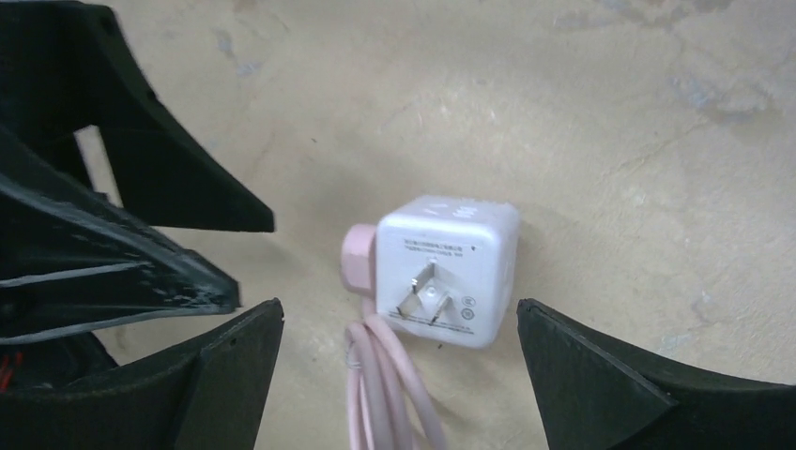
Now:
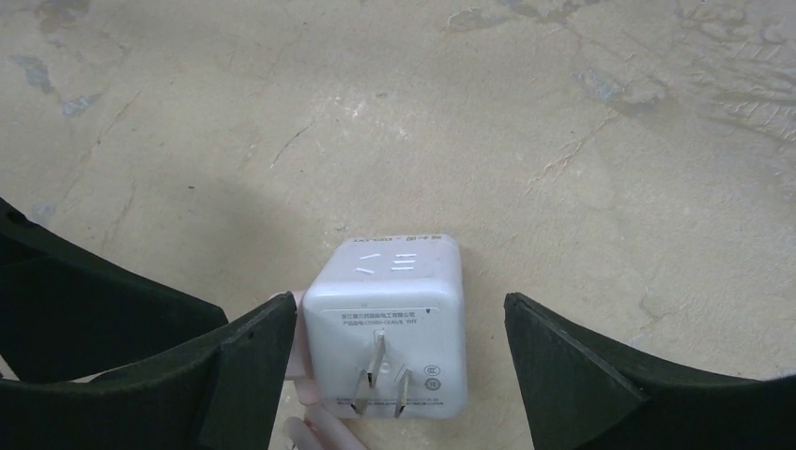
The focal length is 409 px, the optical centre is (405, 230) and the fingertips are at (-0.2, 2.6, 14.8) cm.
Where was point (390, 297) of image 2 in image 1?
[445, 232]
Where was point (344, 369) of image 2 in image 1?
[399, 286]
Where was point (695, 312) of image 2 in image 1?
[753, 326]
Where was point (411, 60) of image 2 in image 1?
[513, 54]
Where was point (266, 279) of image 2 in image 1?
[357, 221]
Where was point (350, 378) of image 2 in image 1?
[402, 294]
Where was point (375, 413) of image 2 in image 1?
[418, 330]
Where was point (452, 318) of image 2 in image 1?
[493, 259]
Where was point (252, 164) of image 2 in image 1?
[363, 128]
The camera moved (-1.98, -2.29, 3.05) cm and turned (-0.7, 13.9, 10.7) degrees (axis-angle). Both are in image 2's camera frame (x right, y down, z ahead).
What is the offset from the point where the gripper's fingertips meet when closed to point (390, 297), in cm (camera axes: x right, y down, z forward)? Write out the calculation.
In image 1: (445, 232)
Lens distortion: small
Corrected for the turn = (445, 232) rotated by (0.7, -13.9, -10.7) degrees = (345, 229)
Disparity in y = 229 − 297 = -68 px
Pixels from centre = 229 − 230 = -1 px
Depth = (focal length × move down − pixels from centre × move ahead) ÷ disparity = (409 × (-2.29) − (-1) × 3.05) ÷ (-68) = (-936.61 − (-3.05)) ÷ (-68) = -933.56 ÷ (-68) = 13.7 cm
Right of the camera = (x − centre x) × depth ÷ focal length = (390 − 405) × 13.7 ÷ 409 = -0.5 cm
Down from the camera = (y − centre y) × depth ÷ focal length = (297 − 230) × 13.7 ÷ 409 = 2.2 cm
From the fingertips = (right, down, depth) − fingertips = (-0.5, 2.2, 13.7) − (-0.2, 2.6, 14.8) = (-0.3, -0.4, -1.1) cm
Between the fingers? maybe
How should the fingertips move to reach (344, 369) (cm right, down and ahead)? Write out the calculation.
In image 1: (399, 286)
Lens distortion: small
Corrected for the turn = (399, 286) rotated by (0.7, -13.9, -10.7) degrees = (309, 292)
Disparity in y = 292 − 369 = -77 px
Pixels from centre = 292 − 230 = 62 px
Depth = (focal length × move down − pixels from centre × move ahead) ÷ disparity = (409 × (-2.29) − 62 × 3.05) ÷ (-77) = (-936.61 − 189.1) ÷ (-77) = -1125.71 ÷ (-77) = 14.6 cm
Right of the camera = (x − centre x) × depth ÷ focal length = (344 − 405) × 14.6 ÷ 409 = -2.2 cm
Down from the camera = (y − centre y) × depth ÷ focal length = (369 − 230) × 14.6 ÷ 409 = 5.0 cm
From the fingertips = (right, down, depth) − fingertips = (-2.2, 5.0, 14.6) − (-0.2, 2.6, 14.8) = (-2.0, 2.4, -0.2) cm
Between the fingers? maybe
